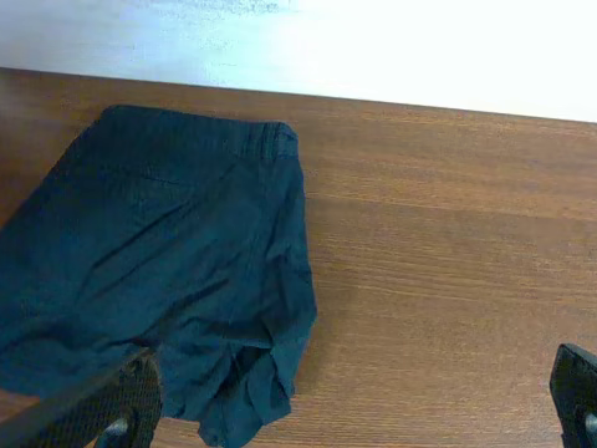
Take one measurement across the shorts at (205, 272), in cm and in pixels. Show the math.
Physical size ≈ 30.6 cm
Edge pixels: (8, 220), (315, 302)
Size in pixels = √((315 − 8)² + (302 − 220)²) = 318 px
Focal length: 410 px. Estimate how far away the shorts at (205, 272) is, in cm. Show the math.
Depth = focal length × physical size / size in pixels = 410 × 30.6 / 318 = 39.5 cm
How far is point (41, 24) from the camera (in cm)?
45.3
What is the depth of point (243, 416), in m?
0.309
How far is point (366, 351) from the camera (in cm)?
39.2
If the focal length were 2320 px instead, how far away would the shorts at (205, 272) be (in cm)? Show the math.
Depth = focal length × physical size / size in pixels = 2320 × 30.6 / 318 = 223.2 cm
